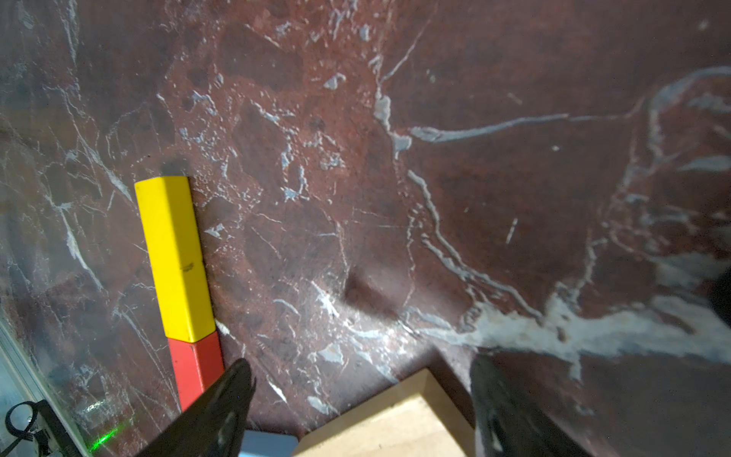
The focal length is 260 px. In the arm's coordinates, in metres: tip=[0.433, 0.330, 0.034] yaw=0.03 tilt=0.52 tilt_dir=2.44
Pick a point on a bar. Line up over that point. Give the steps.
Bar: pixel (396, 420)
Spot straight below the gripper: (379, 341)
Gap right in the picture ~ 0.011 m
Gap up in the picture ~ -0.019 m
Picture right, in the arm's axes = (cos(yaw), sin(yaw)) = (cos(0.03), sin(0.03)) = (1.000, 0.030)
Picture up, in the arm's axes = (-sin(yaw), cos(yaw)) = (-0.030, 1.000)
Move = gap right * picture right + gap up * picture up = 0.011 * (1.000, 0.030) + (-0.019) * (-0.030, 1.000) = (0.012, -0.019) m
Target = tip + move = (0.433, 0.330) + (0.012, -0.019) = (0.445, 0.311) m
Distance to move = sqrt(0.012**2 + (-0.019)**2) = 0.022 m
Lined up already (within 0.02 m)? 0.022 >= 0.02, so no
